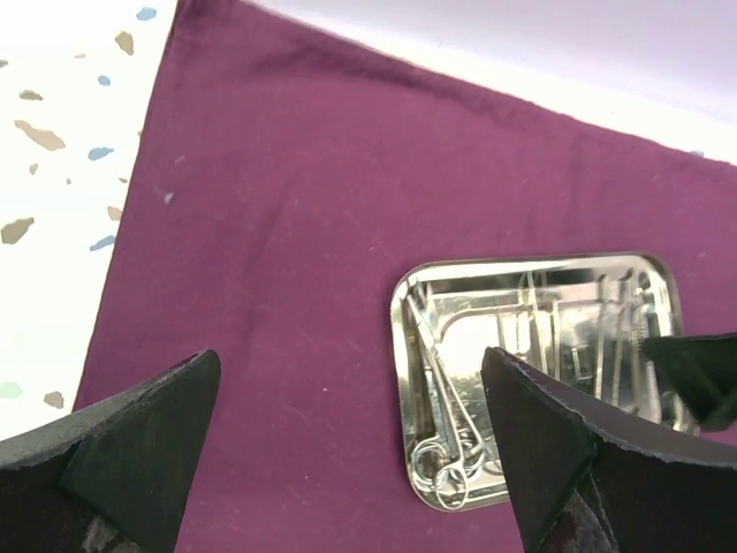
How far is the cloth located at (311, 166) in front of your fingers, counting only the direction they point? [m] 0.19 meters
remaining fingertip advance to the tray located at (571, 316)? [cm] 13 centimeters
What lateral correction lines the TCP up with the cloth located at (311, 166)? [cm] left by 4 centimeters
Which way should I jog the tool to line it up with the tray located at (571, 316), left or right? right
